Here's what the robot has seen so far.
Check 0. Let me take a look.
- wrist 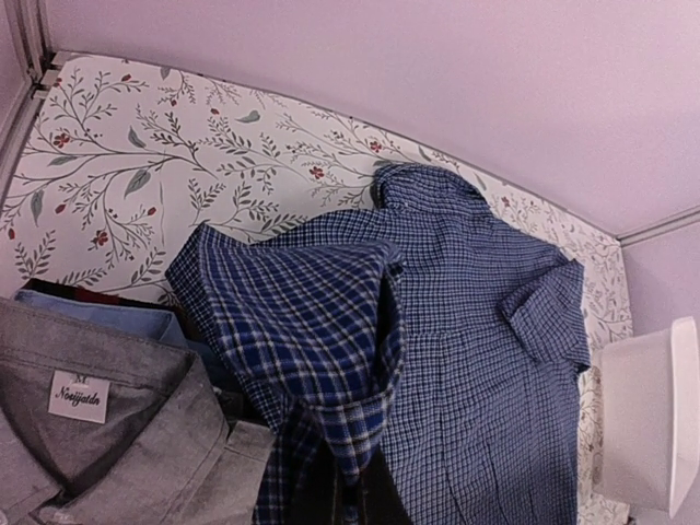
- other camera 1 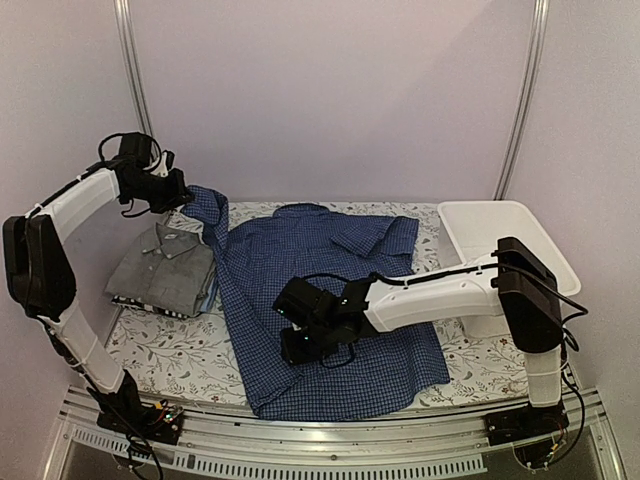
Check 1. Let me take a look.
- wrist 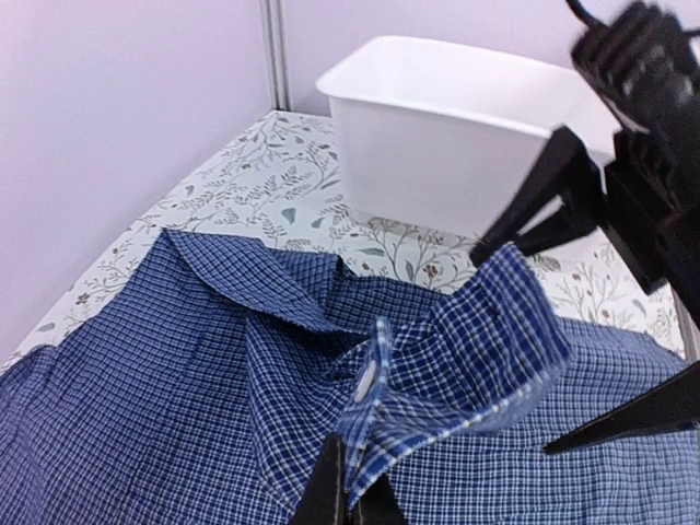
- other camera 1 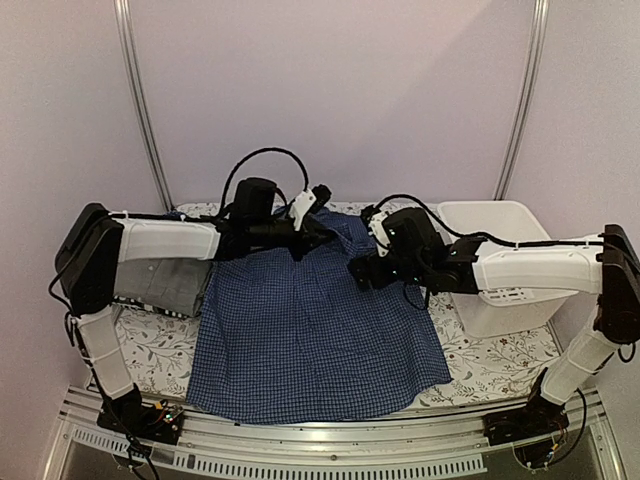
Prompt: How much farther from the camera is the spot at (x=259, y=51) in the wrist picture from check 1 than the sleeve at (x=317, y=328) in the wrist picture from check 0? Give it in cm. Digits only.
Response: 50.2

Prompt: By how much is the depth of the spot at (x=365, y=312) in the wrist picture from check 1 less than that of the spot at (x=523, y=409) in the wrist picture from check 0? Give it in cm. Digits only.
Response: 9.7

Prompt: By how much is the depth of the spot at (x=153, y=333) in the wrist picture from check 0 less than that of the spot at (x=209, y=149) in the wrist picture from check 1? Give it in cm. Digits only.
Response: 35.2

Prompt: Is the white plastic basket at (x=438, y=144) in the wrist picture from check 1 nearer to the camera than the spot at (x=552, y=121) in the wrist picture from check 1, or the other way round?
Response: white plastic basket at (x=438, y=144) in the wrist picture from check 1

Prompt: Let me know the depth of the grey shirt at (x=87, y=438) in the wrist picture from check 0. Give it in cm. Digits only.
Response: 14.0

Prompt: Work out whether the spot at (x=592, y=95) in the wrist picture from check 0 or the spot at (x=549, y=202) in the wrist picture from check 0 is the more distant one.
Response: spot at (x=549, y=202) in the wrist picture from check 0

